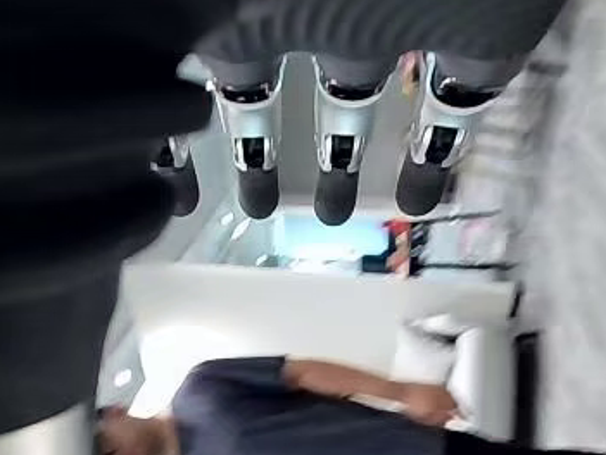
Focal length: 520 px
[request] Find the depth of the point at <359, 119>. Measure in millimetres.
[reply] Depth: 143 mm.
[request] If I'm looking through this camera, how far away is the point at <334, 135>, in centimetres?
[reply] The point at <334, 135> sits about 14.8 cm away.
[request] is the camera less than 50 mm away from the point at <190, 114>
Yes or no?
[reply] no
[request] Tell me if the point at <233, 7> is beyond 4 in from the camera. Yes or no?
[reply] no
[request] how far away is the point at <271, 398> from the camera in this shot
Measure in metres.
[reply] 1.084 m, roughly.
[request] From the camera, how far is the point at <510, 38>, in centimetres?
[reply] That's 9.3 cm.
